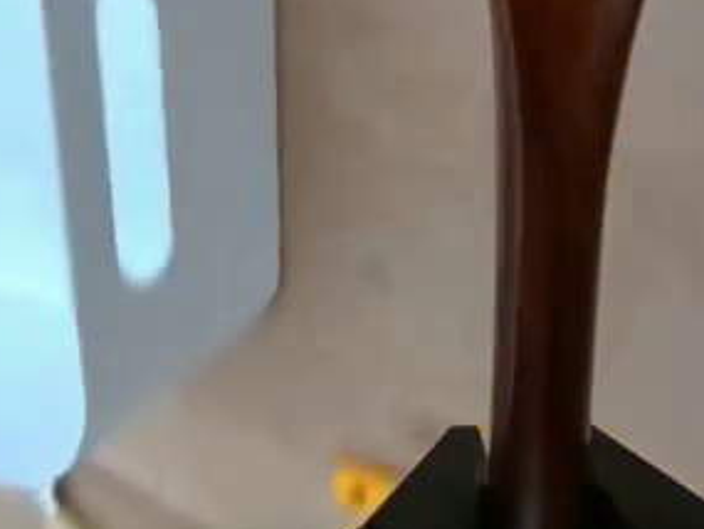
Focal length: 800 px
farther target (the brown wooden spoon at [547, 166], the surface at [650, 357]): surface at [650, 357]
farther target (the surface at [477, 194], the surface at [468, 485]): surface at [477, 194]
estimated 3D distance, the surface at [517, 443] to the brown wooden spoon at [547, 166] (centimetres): 3
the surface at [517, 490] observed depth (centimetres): 8
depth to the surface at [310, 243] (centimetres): 22
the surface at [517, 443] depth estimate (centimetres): 8
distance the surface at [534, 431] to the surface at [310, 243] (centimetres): 14
